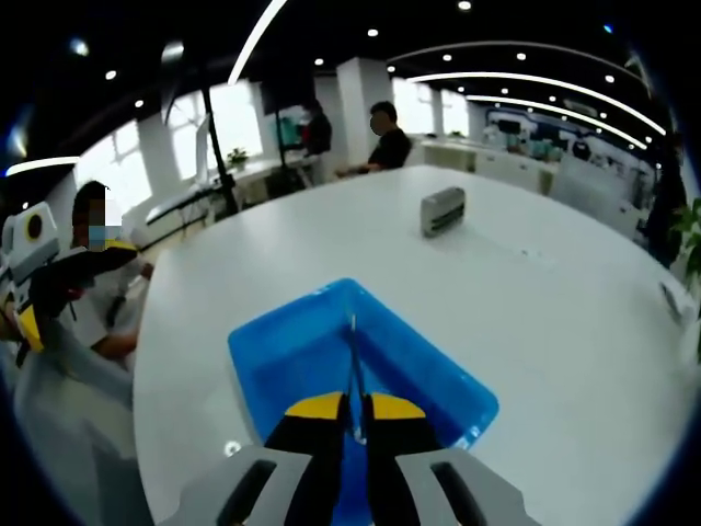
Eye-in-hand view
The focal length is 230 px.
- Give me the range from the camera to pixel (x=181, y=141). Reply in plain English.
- Estimated at 247 cm.
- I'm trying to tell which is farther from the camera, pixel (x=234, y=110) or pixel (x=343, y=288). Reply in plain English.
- I think pixel (x=234, y=110).
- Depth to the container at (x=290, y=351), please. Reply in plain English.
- Approximately 21 cm.
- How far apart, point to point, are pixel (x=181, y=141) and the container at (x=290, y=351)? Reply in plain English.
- Best guess: 425 cm.
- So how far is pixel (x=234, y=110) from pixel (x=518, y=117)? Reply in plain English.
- It's about 603 cm.
